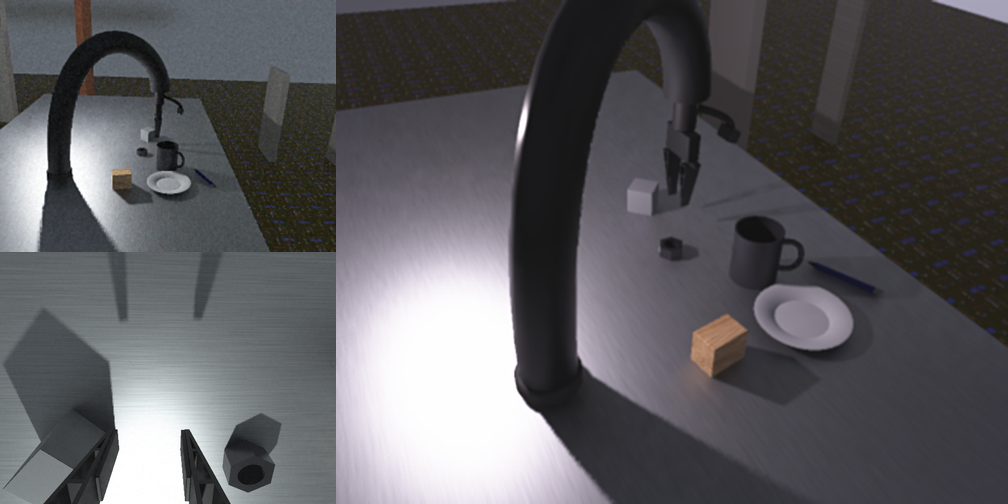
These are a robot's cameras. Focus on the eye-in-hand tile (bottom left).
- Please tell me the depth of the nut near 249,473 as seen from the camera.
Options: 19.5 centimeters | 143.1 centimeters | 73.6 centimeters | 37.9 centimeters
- 19.5 centimeters
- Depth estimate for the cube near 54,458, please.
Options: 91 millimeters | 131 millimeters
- 131 millimeters
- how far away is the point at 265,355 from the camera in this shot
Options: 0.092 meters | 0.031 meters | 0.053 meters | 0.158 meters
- 0.158 meters
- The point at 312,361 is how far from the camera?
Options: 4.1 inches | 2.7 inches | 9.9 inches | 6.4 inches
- 6.4 inches
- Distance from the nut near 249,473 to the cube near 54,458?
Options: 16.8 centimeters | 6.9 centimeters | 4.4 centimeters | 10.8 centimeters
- 16.8 centimeters
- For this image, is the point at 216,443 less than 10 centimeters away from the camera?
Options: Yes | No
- No
